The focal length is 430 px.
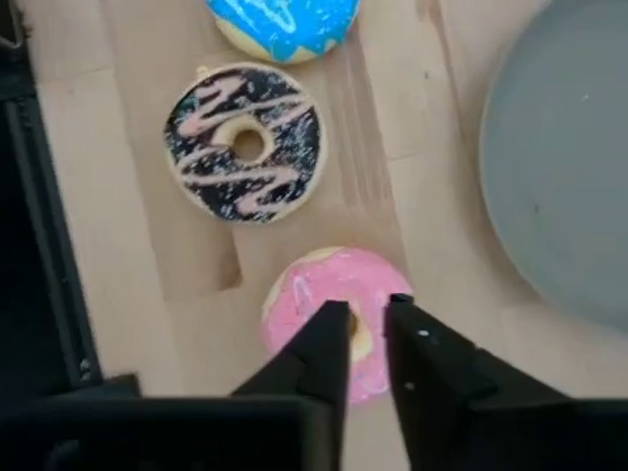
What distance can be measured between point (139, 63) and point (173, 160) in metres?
0.070

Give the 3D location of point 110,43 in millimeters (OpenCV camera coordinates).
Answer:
(-114, -107, 239)

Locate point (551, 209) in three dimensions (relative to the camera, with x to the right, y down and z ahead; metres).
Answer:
(0.131, -0.014, 0.230)

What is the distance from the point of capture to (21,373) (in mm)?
254

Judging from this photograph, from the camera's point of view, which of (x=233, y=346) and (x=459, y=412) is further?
(x=233, y=346)

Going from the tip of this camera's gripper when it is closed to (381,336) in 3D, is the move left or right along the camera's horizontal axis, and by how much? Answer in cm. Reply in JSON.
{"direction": "right", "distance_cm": 2.1}

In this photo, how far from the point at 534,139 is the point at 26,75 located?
285mm

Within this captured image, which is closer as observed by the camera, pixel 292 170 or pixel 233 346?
pixel 292 170

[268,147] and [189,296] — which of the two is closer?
[268,147]

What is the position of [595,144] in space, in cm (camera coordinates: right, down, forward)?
(15.8, -5.1, 23.1)

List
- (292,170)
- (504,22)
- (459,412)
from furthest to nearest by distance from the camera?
(504,22), (292,170), (459,412)

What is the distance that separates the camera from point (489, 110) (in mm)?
221

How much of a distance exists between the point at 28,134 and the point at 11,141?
1.2 centimetres

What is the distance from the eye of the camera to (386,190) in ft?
0.785

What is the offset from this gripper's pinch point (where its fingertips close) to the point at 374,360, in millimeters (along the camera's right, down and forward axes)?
(18, 46, 111)

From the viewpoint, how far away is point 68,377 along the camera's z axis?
9.73 inches

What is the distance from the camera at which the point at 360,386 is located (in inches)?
8.65

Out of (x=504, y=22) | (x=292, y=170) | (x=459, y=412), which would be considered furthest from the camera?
(x=504, y=22)

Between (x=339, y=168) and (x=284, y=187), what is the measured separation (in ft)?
0.139

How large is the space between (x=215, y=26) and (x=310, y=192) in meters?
0.107

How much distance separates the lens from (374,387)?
0.221 metres

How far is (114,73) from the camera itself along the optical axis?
0.239 metres

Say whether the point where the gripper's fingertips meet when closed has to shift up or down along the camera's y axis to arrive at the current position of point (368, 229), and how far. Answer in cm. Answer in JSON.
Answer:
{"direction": "up", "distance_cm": 2.2}

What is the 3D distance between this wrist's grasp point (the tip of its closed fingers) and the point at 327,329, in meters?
0.030

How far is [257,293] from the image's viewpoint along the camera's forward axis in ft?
0.796

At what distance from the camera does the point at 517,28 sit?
23.5 cm

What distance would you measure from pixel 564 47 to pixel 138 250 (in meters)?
0.263
